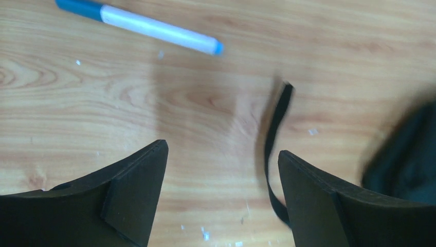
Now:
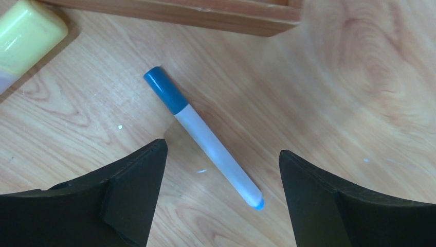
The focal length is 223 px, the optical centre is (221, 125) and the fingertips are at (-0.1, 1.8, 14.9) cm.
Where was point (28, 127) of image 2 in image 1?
[21, 108]
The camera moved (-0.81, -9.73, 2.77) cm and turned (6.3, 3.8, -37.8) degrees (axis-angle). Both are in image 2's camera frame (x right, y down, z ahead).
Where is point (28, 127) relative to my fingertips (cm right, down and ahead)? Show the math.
Match in image 1: (21, 108)
Lens distortion: small
Without the rotation = (21, 108) rotated by (-6.3, -3.8, 37.8) degrees = (48, 4)
Parallax in y = 4 − 127 = -123 px
Pixels from centre = 4 − 125 = -121 px
Depth = (focal length × move down − pixels from centre × move ahead) ÷ parallax = (223 × (-9.73) − (-121) × 2.77) ÷ (-123) = (-2169.79 − (-335.17)) ÷ (-123) = -1834.62 ÷ (-123) = 14.9 cm
Right of the camera ≈ -13.2 cm
Down from the camera ≈ 0.1 cm
Offset = (right, down, depth) − fingertips = (-13.2, 0.1, 14.9) − (-0.1, 1.8, 14.9) = (-13.1, -1.7, 0.0) cm
Between the fingers? no
